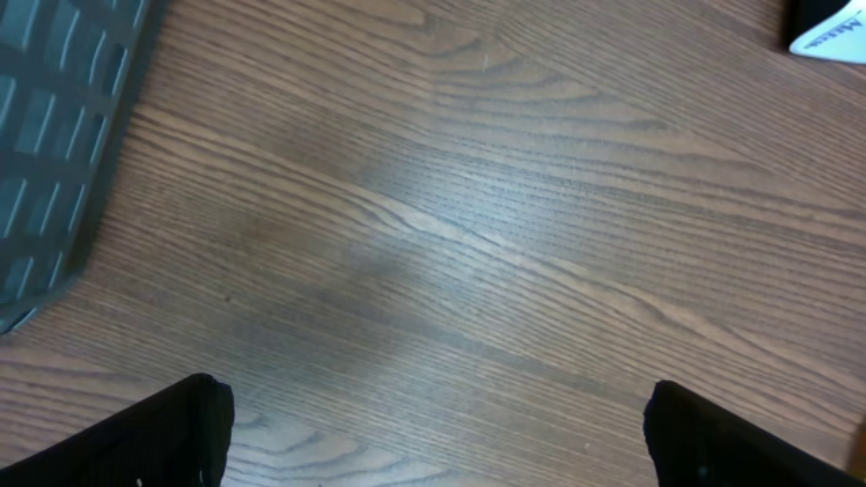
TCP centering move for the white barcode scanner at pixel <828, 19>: 10.1 inches to the right and 3.1 inches up.
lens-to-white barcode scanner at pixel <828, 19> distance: 11.2 inches.
